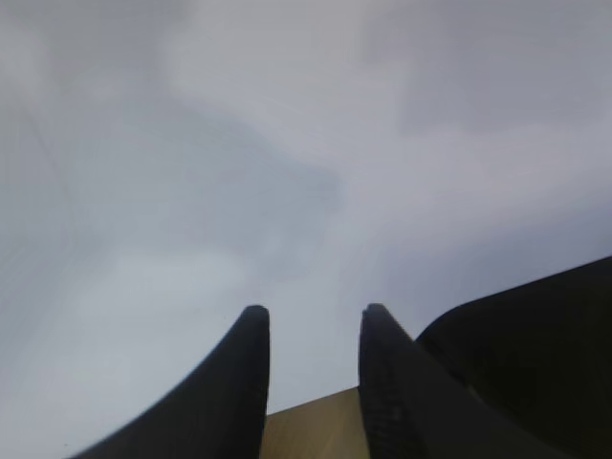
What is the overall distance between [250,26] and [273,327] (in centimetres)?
14.5

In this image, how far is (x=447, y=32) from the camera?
0.686 feet

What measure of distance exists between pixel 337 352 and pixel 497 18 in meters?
0.173

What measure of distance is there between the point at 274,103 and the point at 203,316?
11.2 centimetres

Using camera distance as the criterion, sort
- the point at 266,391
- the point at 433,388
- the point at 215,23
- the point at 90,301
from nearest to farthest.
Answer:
the point at 433,388 < the point at 266,391 < the point at 215,23 < the point at 90,301

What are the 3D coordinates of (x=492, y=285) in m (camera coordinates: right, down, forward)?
(0.091, 0.035, 0.230)

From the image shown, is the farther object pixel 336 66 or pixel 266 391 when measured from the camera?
pixel 336 66

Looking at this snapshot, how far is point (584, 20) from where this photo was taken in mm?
205

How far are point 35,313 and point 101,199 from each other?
71mm

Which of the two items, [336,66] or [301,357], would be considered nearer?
[336,66]

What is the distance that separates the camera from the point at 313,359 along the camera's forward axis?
0.242 meters

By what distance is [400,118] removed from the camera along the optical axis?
21.7cm

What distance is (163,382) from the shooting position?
0.816 feet

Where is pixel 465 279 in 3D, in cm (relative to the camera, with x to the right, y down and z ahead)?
(7.7, 3.2, 23.0)

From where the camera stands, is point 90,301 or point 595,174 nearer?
point 595,174

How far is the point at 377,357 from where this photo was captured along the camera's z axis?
9.8 cm

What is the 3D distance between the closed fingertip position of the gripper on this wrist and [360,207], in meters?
0.115

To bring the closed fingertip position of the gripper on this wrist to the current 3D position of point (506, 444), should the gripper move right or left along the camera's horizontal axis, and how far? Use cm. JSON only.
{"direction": "right", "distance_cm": 2.4}

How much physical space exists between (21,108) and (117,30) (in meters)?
0.060

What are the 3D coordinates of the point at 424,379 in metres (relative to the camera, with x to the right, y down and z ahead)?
(0.021, 0.029, 0.084)

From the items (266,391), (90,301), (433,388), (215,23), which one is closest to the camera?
(433,388)

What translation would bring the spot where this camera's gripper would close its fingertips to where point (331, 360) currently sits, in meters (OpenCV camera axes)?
(0.010, 0.040, 0.122)

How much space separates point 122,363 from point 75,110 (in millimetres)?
130

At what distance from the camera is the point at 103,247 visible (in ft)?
0.771

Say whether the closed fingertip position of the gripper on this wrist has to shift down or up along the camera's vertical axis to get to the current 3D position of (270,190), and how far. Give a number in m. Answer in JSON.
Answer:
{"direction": "up", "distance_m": 0.047}

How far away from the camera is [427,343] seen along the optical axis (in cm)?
23.7

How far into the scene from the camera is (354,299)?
235mm
